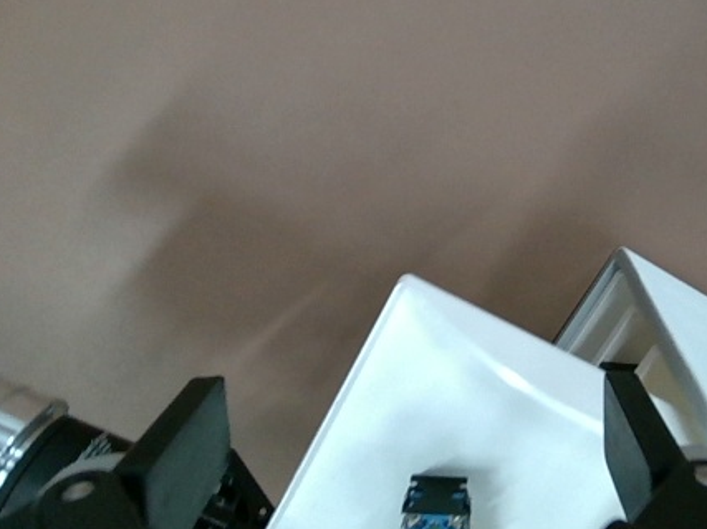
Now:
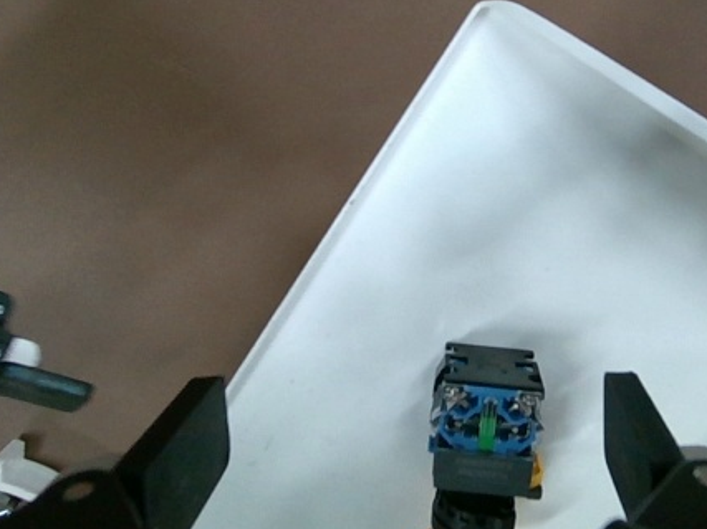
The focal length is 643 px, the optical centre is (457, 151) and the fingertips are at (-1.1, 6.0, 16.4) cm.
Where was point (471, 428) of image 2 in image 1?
out of view
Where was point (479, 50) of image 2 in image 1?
[402, 312]
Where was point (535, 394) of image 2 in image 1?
[464, 515]
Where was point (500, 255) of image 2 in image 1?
[442, 423]
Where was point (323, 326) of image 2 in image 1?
[330, 473]
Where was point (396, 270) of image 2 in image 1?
[375, 438]
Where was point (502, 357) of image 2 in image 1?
[446, 487]
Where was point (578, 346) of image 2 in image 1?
[499, 475]
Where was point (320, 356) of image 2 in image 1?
[331, 490]
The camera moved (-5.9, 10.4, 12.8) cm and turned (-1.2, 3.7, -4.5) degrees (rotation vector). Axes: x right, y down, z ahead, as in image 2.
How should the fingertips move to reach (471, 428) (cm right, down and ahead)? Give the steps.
Match in image 1: out of view, so can't triangulate
Depth by eye: about 20.6 cm
Right of the camera = (x - centre x) * depth / focal length = (471 - 457) * 20.6 / 643 = 0.4 cm
Down from the camera = (y - centre y) * depth / focal length = (428 - 151) * 20.6 / 643 = 8.9 cm
Offset = (right, down, depth) - fingertips = (0.4, 8.9, 20.6) - (-1.1, 6.0, 16.4) = (1.5, 2.9, 4.2) cm
Between the fingers? no
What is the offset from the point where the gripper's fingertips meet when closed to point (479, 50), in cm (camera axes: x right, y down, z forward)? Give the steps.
Match in image 1: (402, 312)
Lens distortion: small
Without the rotation = (402, 312) rotated by (1.2, -3.7, 4.5) degrees = (348, 293)
Parallax in y = 293 - 50 = 243 px
Pixels from centre = 293 - 151 = 142 px
Depth = (focal length * move down - pixels from centre * move ahead) / parallax = (643 * 10.4 - 142 * 12.8) / 243 = (6687.2 - 1817.6) / 243 = 4869.6 / 243 = 20.0 cm
Right of the camera = (x - centre x) * depth / focal length = (479 - 457) * 20.0 / 643 = 0.7 cm
Down from the camera = (y - centre y) * depth / focal length = (50 - 151) * 20.0 / 643 = -3.1 cm
Offset = (right, down, depth) - fingertips = (0.7, -3.1, 20.0) - (-1.1, 6.0, 16.4) = (1.8, -9.1, 3.6) cm
Between the fingers? no
